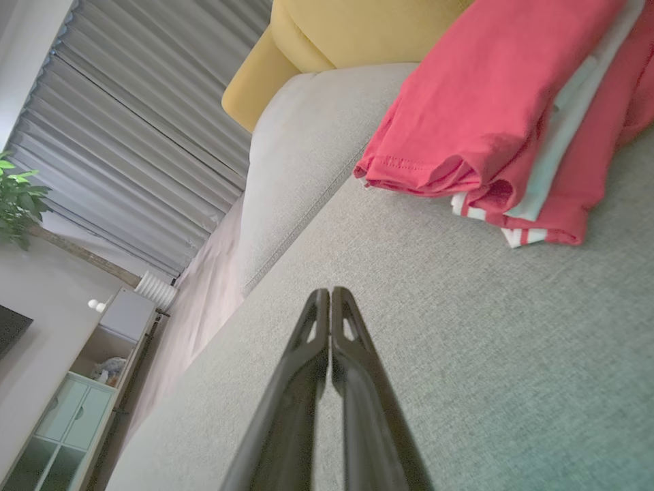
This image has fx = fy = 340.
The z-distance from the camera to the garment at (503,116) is 0.15 m.
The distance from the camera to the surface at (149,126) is 3.35 m.
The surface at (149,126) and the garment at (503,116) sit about 3.84 m from each other.
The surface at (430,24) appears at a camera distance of 0.53 m.
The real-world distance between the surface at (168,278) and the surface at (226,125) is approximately 1.90 m.
